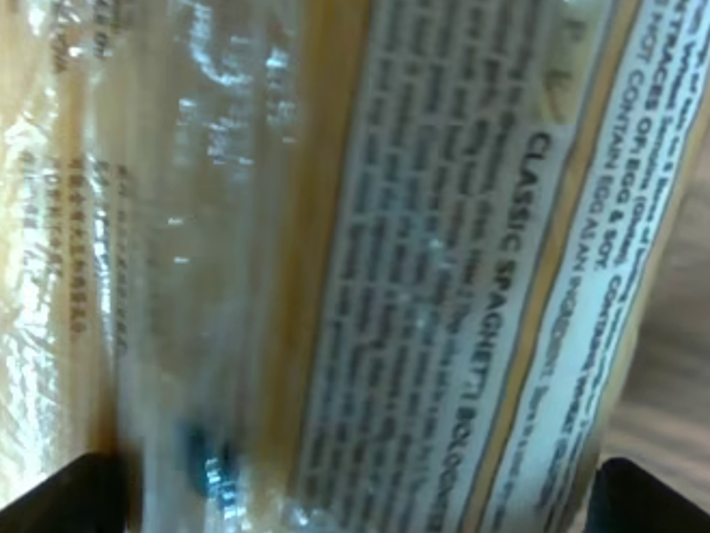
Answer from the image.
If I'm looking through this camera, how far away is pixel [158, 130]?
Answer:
0.075 m.
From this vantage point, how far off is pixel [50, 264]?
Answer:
0.086 m.
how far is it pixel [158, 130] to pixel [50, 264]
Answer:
0.024 m.
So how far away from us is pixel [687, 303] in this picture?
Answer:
0.101 m.
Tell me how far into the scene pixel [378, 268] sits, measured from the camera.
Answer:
0.073 m.
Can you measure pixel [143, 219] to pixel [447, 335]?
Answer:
0.036 m.
